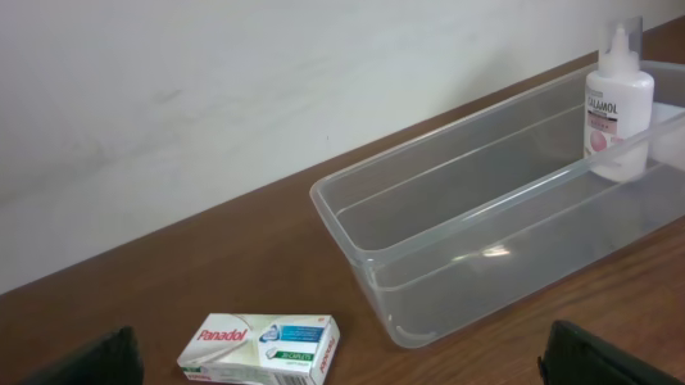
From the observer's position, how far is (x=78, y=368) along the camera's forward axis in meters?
0.074

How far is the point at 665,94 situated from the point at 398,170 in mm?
233

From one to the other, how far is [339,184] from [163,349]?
0.225 metres

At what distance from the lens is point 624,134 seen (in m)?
0.348

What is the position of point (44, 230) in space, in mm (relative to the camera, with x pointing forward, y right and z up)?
(580, -416, -53)

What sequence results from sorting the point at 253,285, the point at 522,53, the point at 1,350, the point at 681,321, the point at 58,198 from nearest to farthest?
the point at 681,321
the point at 253,285
the point at 1,350
the point at 58,198
the point at 522,53

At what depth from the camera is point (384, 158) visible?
1.199 ft

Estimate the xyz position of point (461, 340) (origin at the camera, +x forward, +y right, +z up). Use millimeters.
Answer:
(290, 84, -104)

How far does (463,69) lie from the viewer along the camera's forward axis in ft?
2.157

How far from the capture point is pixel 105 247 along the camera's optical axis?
0.613 m

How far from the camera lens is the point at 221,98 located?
22.71 inches

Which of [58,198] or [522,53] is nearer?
[58,198]

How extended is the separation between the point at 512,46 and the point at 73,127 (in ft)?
2.131

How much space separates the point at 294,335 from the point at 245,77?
38.9cm

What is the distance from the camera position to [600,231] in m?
0.297

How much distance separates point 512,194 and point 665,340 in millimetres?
126

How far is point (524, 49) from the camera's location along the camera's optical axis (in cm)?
67.1

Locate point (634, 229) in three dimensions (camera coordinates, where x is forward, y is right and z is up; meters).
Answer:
(0.306, 0.219, -0.027)

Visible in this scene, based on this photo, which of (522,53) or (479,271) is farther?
(522,53)

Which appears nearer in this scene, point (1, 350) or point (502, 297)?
point (502, 297)

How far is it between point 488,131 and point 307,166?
1.073 ft

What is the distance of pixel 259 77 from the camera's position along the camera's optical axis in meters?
0.580

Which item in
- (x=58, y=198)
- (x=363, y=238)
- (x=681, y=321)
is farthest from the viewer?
(x=58, y=198)
